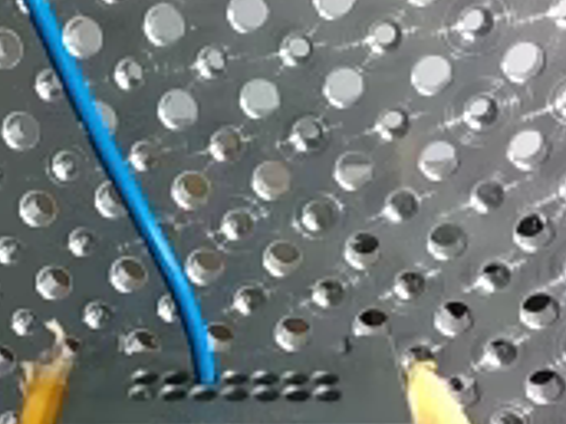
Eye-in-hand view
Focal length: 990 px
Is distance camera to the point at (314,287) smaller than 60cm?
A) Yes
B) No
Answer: A) Yes
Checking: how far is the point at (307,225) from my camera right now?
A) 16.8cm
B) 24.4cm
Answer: B) 24.4cm
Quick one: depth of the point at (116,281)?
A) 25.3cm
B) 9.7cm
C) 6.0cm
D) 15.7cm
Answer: A) 25.3cm
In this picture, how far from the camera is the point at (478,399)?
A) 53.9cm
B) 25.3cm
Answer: B) 25.3cm
